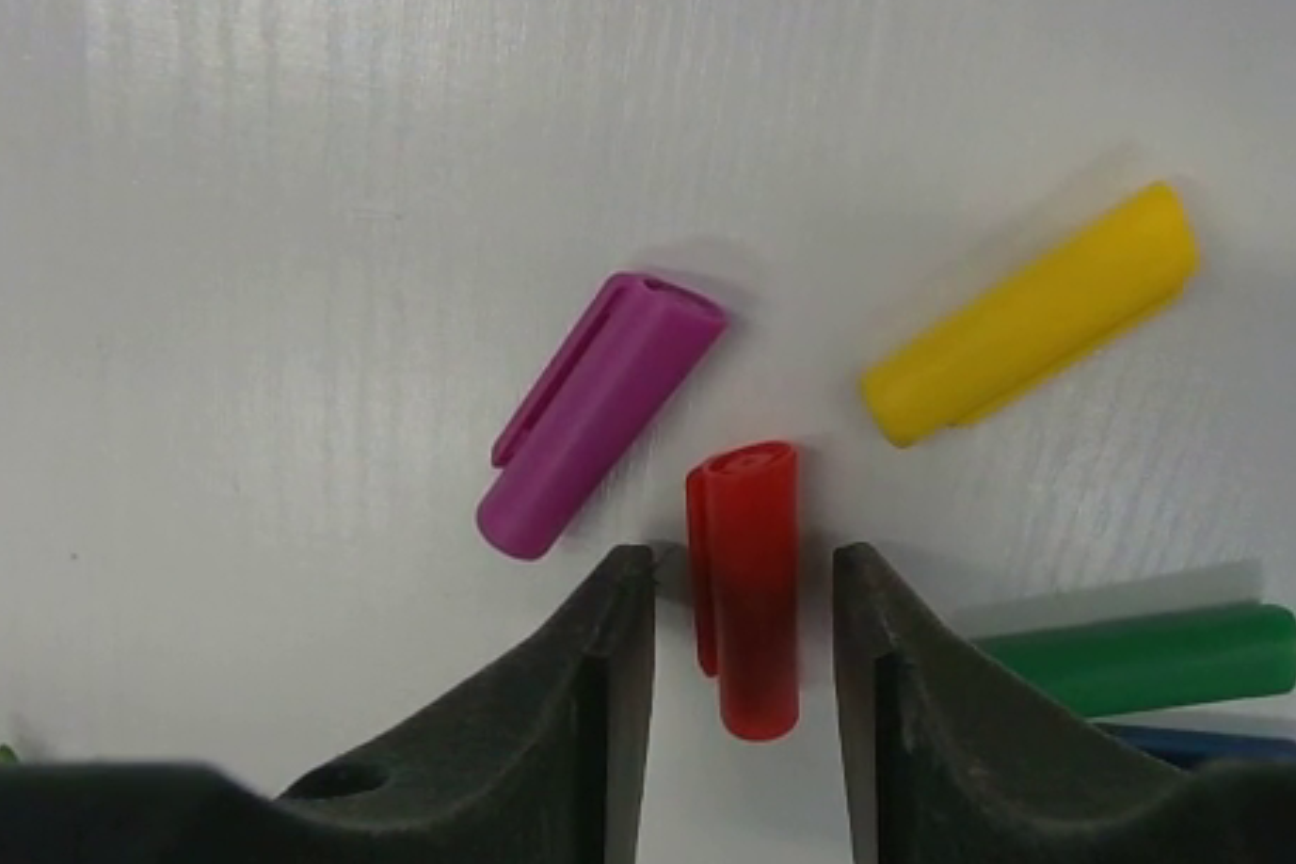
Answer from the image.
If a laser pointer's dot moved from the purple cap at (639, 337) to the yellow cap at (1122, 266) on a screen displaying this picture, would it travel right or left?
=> right
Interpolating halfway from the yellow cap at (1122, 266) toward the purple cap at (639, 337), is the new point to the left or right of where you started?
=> left
